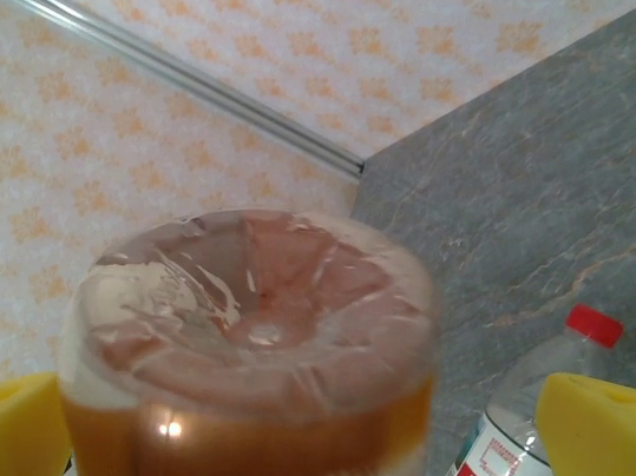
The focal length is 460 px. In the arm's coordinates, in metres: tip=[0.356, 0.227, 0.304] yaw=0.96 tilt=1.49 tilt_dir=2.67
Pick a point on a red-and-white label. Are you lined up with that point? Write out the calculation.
Red-and-white label: at (497, 475)
Spot straight below the gripper: right of the picture
Error right in the picture ~ -0.131 m
Error up in the picture ~ 0.094 m
Picture right, in the arm's axes = (cos(yaw), sin(yaw)) = (cos(0.96), sin(0.96)) = (0.574, 0.819)
Picture up, in the arm's axes = (-sin(yaw), cos(yaw)) = (-0.819, 0.574)
Move = error right * picture right + error up * picture up = -0.131 * (0.574, 0.819) + 0.094 * (-0.819, 0.574) = (-0.152, -0.053) m
Goal = tip + move = (0.356, 0.227) + (-0.152, -0.053) = (0.204, 0.174) m
Length of the move = sqrt((-0.152)**2 + (-0.053)**2) = 0.161 m
Lined up (within 0.02 m)? 0.161 >= 0.02, so no
